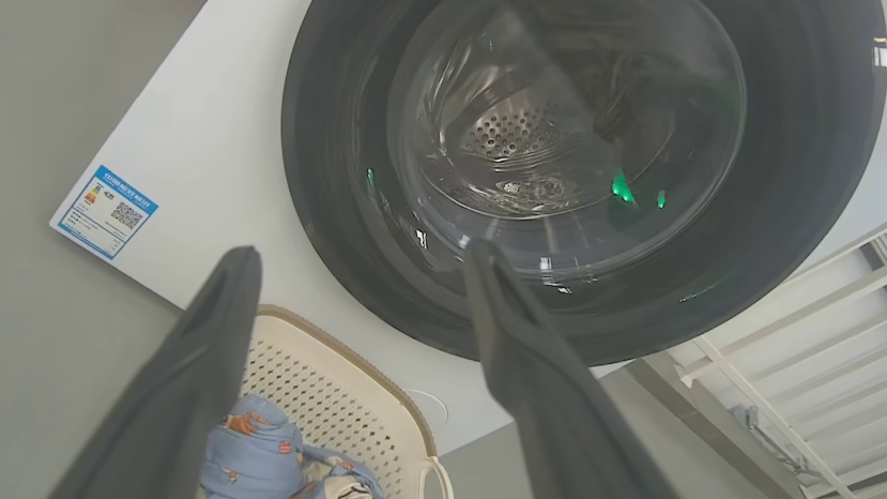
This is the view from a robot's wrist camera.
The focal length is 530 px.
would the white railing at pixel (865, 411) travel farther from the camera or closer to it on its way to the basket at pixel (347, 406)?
closer
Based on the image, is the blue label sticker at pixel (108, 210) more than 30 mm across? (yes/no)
Yes.
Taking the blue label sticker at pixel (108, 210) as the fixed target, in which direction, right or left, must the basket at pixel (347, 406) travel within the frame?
left
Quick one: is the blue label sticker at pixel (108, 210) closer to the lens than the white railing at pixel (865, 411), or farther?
closer
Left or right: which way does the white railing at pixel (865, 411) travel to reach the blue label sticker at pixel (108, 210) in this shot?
left
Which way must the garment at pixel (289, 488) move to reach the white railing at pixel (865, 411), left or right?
right
